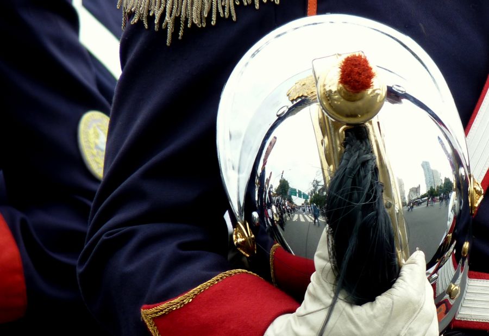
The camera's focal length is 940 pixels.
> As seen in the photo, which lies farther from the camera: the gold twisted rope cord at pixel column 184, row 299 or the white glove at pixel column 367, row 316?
the gold twisted rope cord
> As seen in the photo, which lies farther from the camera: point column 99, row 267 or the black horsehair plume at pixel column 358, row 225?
point column 99, row 267
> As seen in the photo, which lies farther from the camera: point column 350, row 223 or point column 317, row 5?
point column 317, row 5
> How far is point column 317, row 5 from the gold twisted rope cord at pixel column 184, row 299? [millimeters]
approximately 338 mm
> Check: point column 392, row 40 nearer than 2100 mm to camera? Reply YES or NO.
YES
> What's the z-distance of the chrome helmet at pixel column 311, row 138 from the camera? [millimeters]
approximately 853 mm
